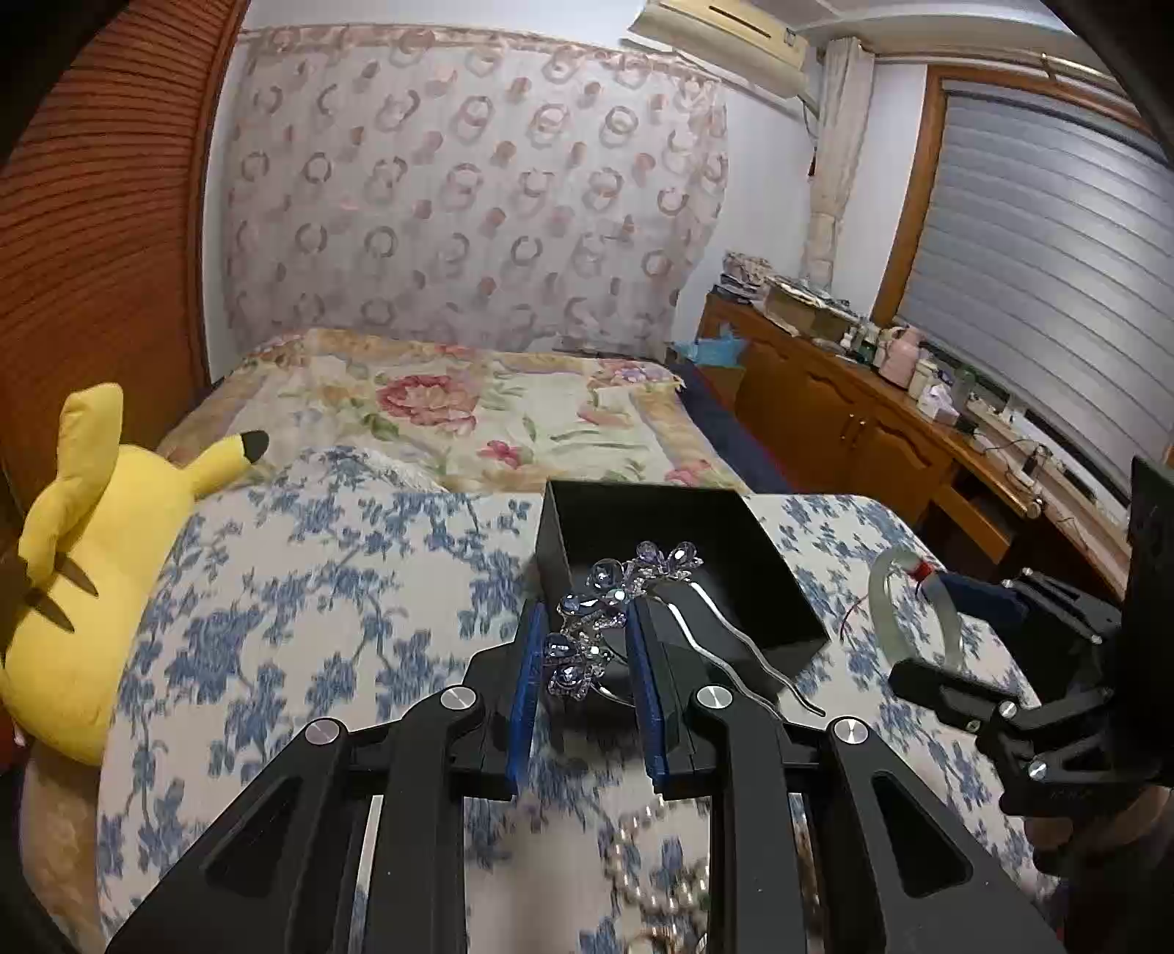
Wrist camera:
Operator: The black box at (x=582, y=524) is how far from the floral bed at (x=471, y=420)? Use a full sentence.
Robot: Measured point to point, the floral bed at (x=471, y=420) and the black box at (x=582, y=524) are 0.781 m apart.
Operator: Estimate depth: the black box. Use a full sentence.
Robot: In this image, the depth of the black box is roughly 0.274 m.
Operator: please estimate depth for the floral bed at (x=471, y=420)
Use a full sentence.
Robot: As far as I can tell, the floral bed at (x=471, y=420) is 0.986 m from the camera.
